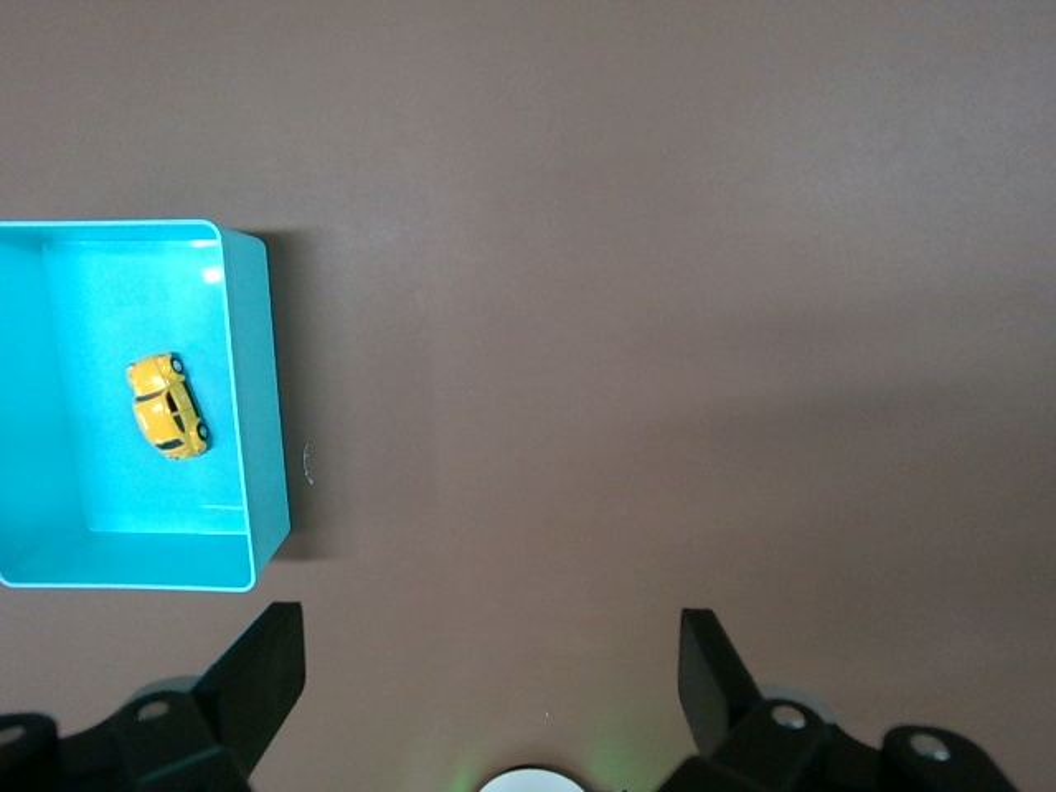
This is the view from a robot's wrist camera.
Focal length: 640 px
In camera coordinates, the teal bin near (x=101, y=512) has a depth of 66cm.
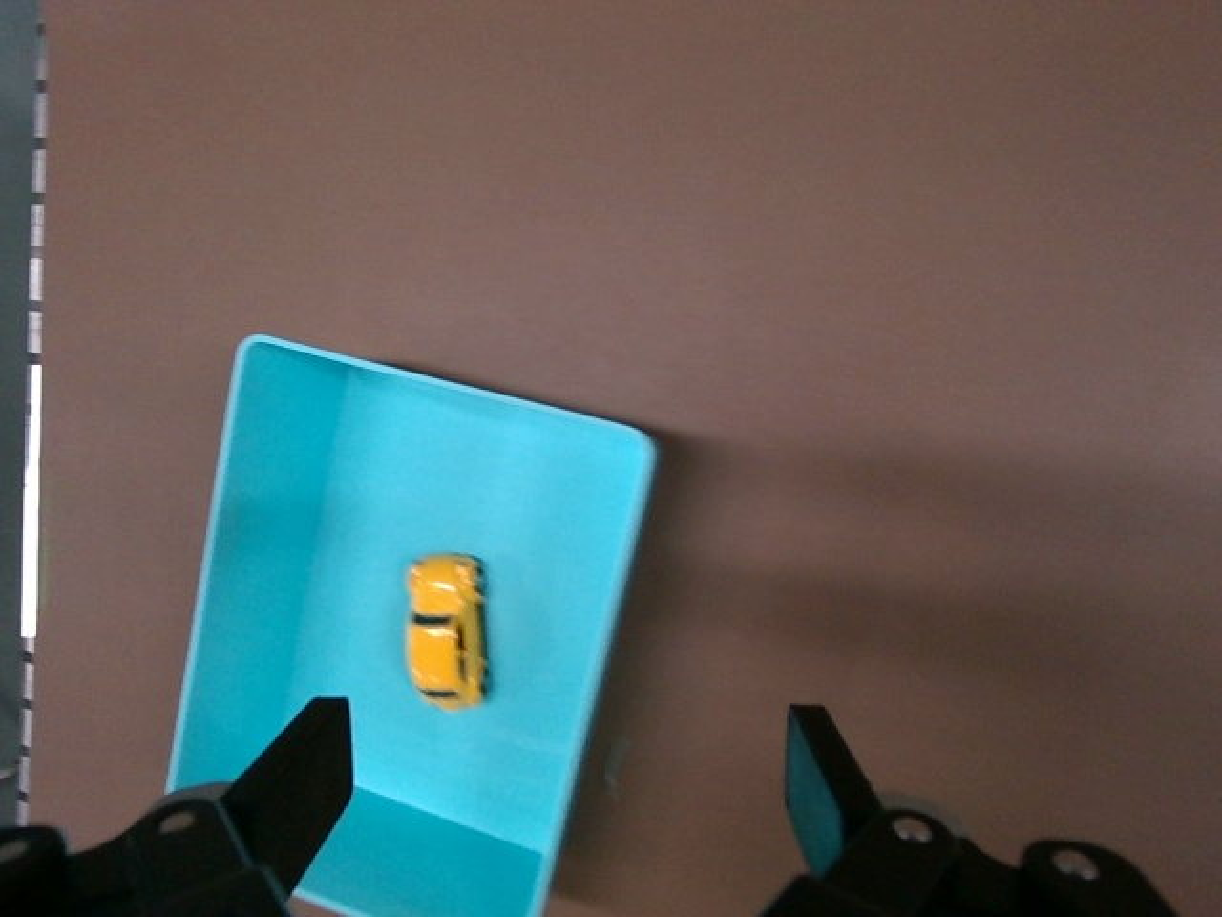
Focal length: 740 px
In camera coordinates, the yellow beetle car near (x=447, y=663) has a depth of 48cm.
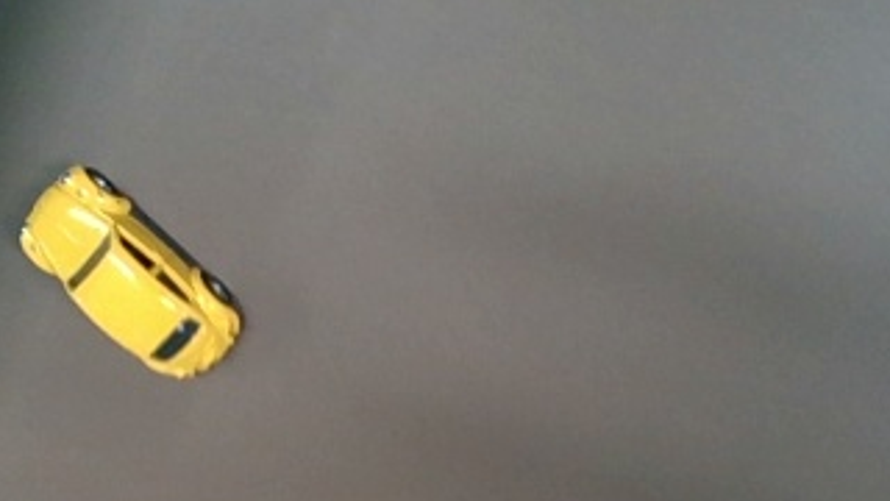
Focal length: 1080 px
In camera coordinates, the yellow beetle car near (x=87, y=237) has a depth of 47cm.
